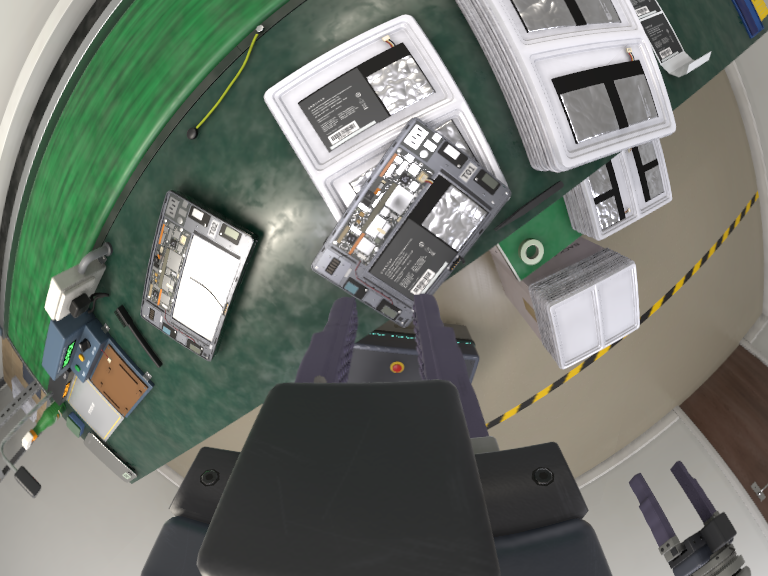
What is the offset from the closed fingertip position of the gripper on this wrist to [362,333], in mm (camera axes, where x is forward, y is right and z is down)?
(309, -33, 57)

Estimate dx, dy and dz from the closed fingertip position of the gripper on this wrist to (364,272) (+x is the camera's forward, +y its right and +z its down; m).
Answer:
(0.254, -0.026, -0.032)

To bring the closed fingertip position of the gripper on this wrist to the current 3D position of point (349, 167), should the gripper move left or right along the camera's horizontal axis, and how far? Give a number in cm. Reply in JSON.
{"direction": "left", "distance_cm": 4.4}

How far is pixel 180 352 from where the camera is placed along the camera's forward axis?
1.662ft

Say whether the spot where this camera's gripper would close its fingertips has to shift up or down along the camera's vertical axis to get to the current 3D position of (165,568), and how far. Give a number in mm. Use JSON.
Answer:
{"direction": "down", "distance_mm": 36}

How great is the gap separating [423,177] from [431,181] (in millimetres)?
13

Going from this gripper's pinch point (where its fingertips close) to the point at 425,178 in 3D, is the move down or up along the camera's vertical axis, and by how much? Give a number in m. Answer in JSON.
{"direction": "up", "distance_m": 0.143}

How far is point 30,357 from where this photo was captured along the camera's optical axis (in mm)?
567

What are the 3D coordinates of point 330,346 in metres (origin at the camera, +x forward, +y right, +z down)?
(0.120, -0.020, 0.022)

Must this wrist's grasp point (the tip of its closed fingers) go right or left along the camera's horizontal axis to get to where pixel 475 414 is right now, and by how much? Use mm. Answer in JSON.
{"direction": "right", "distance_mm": 25}

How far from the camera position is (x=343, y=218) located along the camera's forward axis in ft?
1.303

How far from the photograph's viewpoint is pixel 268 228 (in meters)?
0.419

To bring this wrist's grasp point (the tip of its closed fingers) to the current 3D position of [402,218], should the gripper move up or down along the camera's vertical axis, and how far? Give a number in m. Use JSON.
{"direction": "up", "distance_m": 0.098}

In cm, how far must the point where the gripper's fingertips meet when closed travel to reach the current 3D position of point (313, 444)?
13.2

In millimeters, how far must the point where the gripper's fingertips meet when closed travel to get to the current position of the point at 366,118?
292

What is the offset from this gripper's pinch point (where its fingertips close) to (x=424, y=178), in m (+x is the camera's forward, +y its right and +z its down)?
(0.199, 0.048, -0.143)

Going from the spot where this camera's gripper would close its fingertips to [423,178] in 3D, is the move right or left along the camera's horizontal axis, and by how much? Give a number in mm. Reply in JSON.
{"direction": "right", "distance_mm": 47}

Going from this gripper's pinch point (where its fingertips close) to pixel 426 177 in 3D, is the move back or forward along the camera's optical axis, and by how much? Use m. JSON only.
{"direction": "forward", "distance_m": 0.199}
